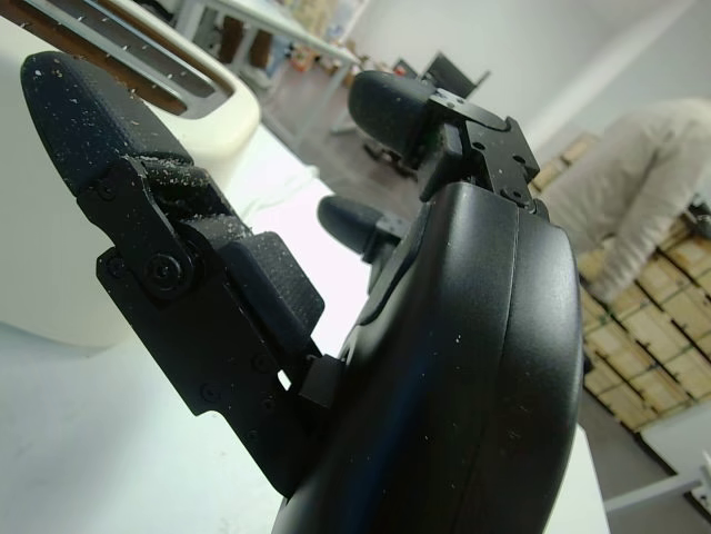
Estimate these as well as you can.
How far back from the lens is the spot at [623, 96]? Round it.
102 inches

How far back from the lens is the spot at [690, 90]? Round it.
95 inches

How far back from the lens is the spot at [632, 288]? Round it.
101 inches

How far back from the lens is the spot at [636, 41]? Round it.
99 inches

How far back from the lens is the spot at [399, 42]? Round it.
127 inches

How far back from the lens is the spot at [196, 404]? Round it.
3 inches

